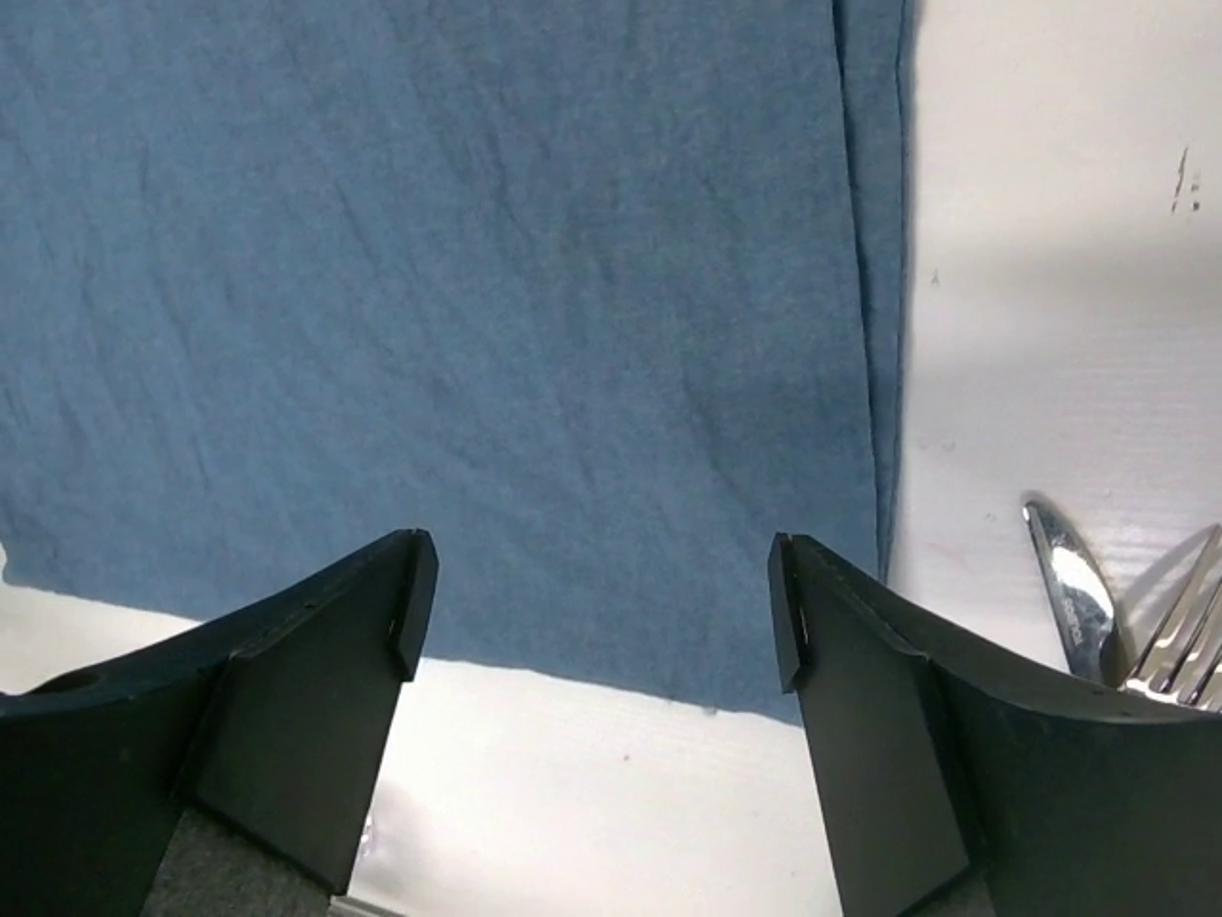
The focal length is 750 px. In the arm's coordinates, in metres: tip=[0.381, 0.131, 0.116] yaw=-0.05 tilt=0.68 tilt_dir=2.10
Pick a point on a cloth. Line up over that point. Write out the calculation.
Cloth: pixel (478, 272)
Where the gripper would land: (735, 429)
Error right in the picture ≈ -0.089 m
Error up in the picture ≈ 0.045 m
Picture right, in the arm's axes = (cos(yaw), sin(yaw)) = (cos(-0.05), sin(-0.05)) = (0.999, -0.050)
Picture up, in the arm's axes = (-sin(yaw), cos(yaw)) = (0.050, 0.999)
Move = error right × picture right + error up × picture up = -0.089 × (0.999, -0.050) + 0.045 × (0.050, 0.999) = (-0.087, 0.049) m
Target = tip + move = (0.381, 0.131) + (-0.087, 0.049) = (0.294, 0.180) m
Distance to move = √((-0.087)² + 0.049²) = 0.100 m
Lined up already (within 0.02 m)? 0.100 ≥ 0.02, so no
